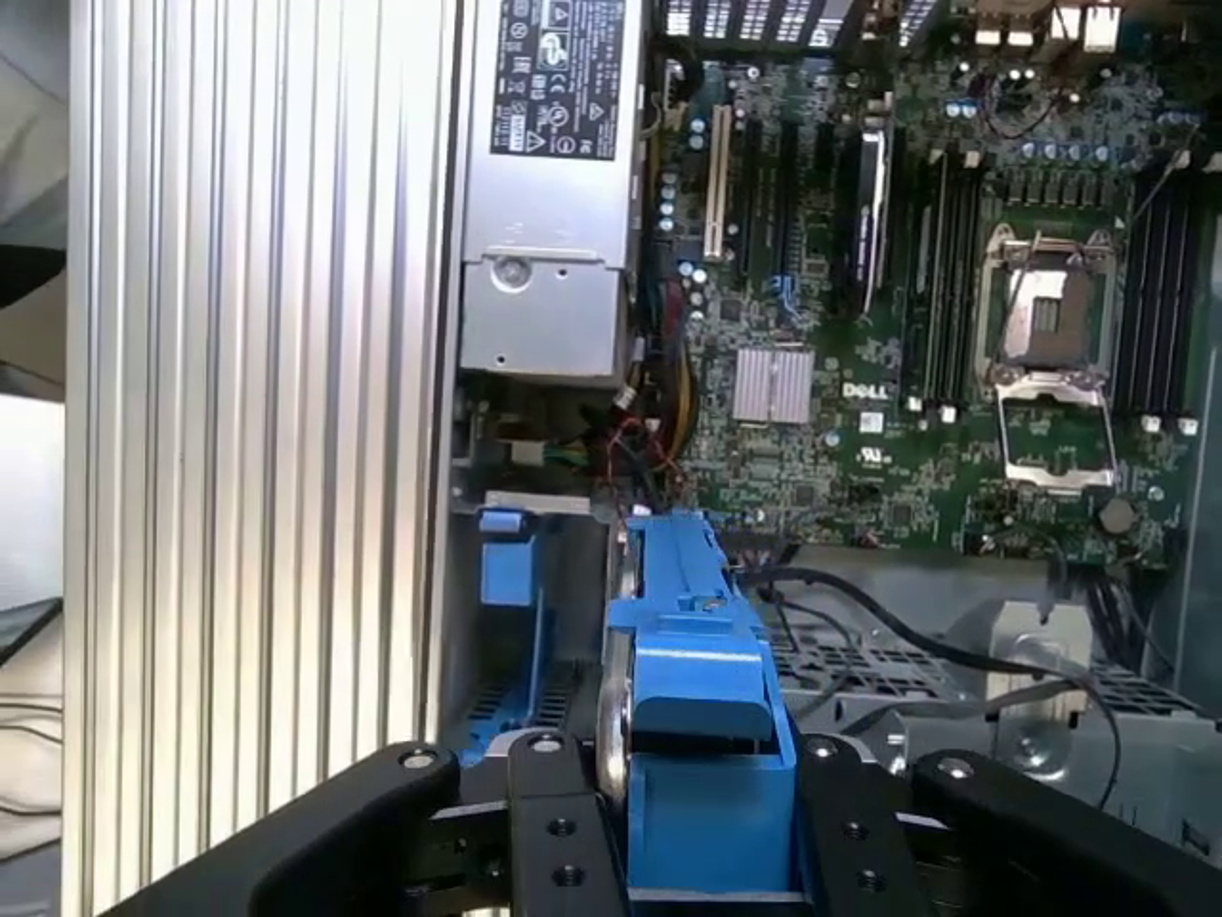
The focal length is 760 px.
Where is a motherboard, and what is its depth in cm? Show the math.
Location: (936, 262)
Edges: (911, 546), (946, 54)
Size in the image = √((946 - 911)² + (546 - 54)²) = 493 px
Physical size ≈ 28.9 cm
Depth = focal length × physical size / size in the image = 760 × 28.9 / 493 = 44.6 cm
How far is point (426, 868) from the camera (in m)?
0.102
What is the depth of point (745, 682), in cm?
10.3
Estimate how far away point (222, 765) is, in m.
0.496
